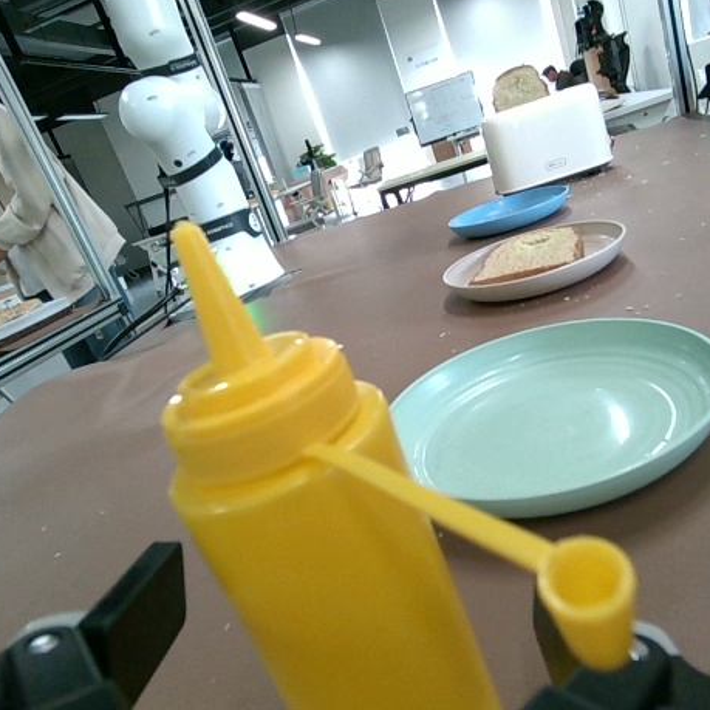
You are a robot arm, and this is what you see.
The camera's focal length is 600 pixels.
The side of the gripper that the plate at pixel x=552, y=419 is on is the right.
Right now, the bottle at pixel x=330, y=570 is 0.06m from the gripper tips.
To be level with the plate at pixel x=552, y=419, the gripper must still advance 0.19m.
